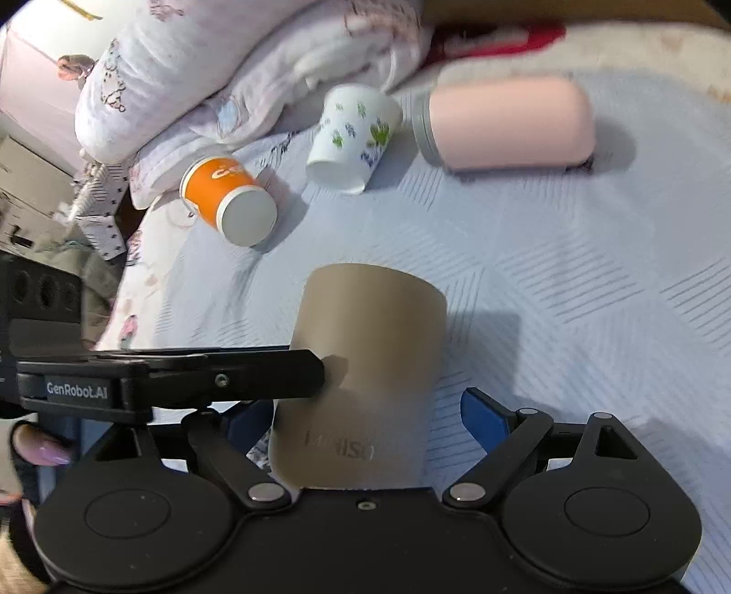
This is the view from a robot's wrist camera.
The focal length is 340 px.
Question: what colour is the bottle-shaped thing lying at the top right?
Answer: it's pink with a grey end.

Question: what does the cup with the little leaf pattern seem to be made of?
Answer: it looks like it's made of paper.

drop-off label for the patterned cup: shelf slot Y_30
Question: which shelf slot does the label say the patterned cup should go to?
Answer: the label says shelf slot Y_30.

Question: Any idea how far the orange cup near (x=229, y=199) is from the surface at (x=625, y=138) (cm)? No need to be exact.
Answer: Around 32 cm.

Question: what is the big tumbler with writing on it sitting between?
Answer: it's between the two jaws of the black gripper.

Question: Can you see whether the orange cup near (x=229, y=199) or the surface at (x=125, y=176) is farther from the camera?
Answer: The surface at (x=125, y=176).

